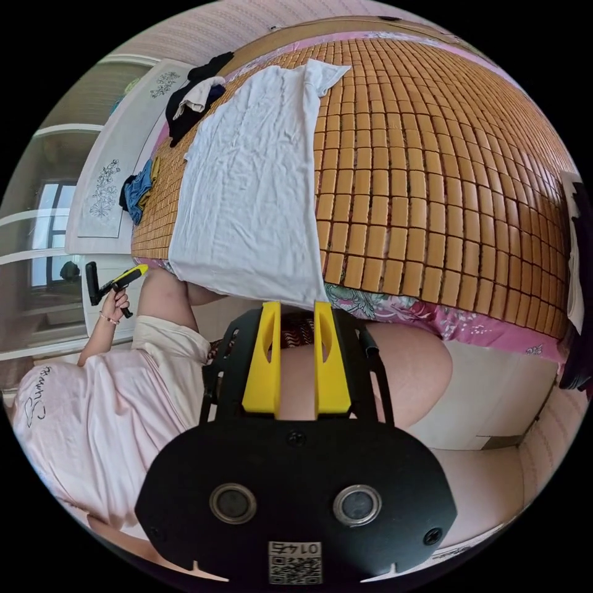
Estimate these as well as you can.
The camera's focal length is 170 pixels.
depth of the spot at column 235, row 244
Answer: Around 271 millimetres.
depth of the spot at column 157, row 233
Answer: Around 473 millimetres.
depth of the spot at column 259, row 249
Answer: Around 247 millimetres.
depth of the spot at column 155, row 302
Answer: Around 400 millimetres.
